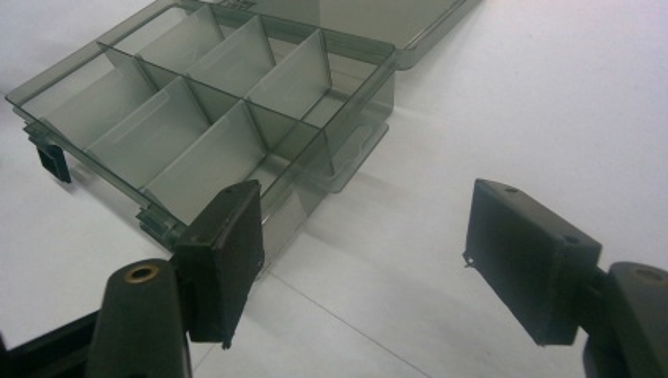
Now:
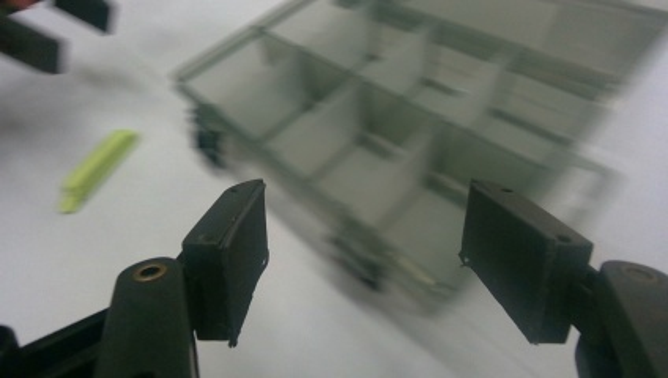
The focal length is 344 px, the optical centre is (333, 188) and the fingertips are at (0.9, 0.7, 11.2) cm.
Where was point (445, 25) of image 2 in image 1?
[264, 19]
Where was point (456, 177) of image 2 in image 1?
[282, 153]
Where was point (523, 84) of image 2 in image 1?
[340, 61]
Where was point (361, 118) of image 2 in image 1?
[199, 113]
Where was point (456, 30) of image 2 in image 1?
[275, 22]
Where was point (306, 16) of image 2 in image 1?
[152, 26]
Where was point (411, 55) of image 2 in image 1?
[241, 49]
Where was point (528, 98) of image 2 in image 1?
[349, 74]
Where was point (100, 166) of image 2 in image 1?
out of view
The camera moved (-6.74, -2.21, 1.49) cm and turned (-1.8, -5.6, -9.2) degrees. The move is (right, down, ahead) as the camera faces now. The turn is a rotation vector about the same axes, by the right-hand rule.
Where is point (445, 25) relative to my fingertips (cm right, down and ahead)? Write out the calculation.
Same point in image 1: (264, 19)
Lens distortion: small
Without the rotation = (264, 19) rotated by (1.8, 5.6, 9.2) degrees = (326, 1)
Shift in x = 326 − 445 = -119 px
Pixels from centre = 326 − 333 = -7 px
Depth = (focal length × move right − pixels from centre × move ahead) / shift = (344 × (-6.74) − (-7) × 1.49) / (-119) = (-2318.56 − (-10.43)) / (-119) = -2308.13 / (-119) = 19.4 cm
Right of the camera = (x − centre x) × depth / focal length = (445 − 333) × 19.4 / 344 = 6.3 cm
Down from the camera = (y − centre y) × depth / focal length = (25 − 188) × 19.4 / 344 = -9.2 cm
From the fingertips = (right, down, depth) − fingertips = (6.3, -9.2, 19.4) − (0.9, 0.7, 11.2) = (5.4, -9.9, 8.2) cm
Between the fingers? no
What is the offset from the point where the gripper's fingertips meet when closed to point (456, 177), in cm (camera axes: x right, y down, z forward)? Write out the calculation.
Same point in image 1: (282, 153)
Lens distortion: small
Without the rotation = (282, 153) rotated by (1.8, 5.6, 9.2) degrees = (323, 137)
Shift in x = 323 − 456 = -133 px
Pixels from centre = 323 − 333 = -10 px
Depth = (focal length × move right − pixels from centre × move ahead) / shift = (344 × (-6.74) − (-10) × 1.49) / (-133) = (-2318.56 − (-14.9)) / (-133) = -2303.66 / (-133) = 17.3 cm
Right of the camera = (x − centre x) × depth / focal length = (456 − 333) × 17.3 / 344 = 6.2 cm
Down from the camera = (y − centre y) × depth / focal length = (177 − 188) × 17.3 / 344 = -0.6 cm
From the fingertips = (right, down, depth) − fingertips = (6.2, -0.6, 17.3) − (0.9, 0.7, 11.2) = (5.3, -1.3, 6.1) cm
Between the fingers? no
